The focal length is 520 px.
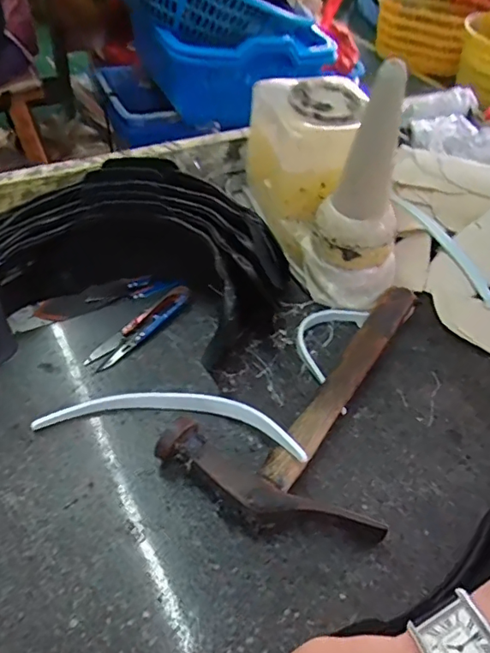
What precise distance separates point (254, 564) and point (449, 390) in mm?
203

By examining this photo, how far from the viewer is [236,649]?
28.6 cm

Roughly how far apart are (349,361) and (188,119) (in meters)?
0.892

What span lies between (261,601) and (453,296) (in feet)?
0.979

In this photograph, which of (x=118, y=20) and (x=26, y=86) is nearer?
(x=26, y=86)

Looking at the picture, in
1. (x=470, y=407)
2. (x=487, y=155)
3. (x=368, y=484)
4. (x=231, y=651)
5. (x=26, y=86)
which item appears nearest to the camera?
(x=231, y=651)

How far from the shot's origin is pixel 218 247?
0.397 metres

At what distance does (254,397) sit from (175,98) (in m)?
0.920

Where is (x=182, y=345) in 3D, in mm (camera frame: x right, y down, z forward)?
(-50, 16, 422)

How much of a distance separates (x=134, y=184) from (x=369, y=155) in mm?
199

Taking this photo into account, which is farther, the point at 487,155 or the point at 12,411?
the point at 487,155

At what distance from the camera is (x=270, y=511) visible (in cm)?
31.4

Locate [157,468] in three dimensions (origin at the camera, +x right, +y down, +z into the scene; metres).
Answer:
(-0.059, 0.096, 0.353)

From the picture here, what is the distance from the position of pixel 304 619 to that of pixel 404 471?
120mm

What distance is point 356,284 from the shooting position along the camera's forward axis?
0.441 meters

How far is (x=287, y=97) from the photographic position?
451 mm

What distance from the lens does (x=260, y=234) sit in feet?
1.388

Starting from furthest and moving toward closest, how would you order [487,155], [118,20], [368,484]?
[118,20]
[487,155]
[368,484]

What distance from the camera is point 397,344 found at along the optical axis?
435 millimetres

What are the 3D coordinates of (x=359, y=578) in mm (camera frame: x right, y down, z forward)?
(69, 151, 314)

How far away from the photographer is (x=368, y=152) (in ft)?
1.230

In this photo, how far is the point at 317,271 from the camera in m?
0.451
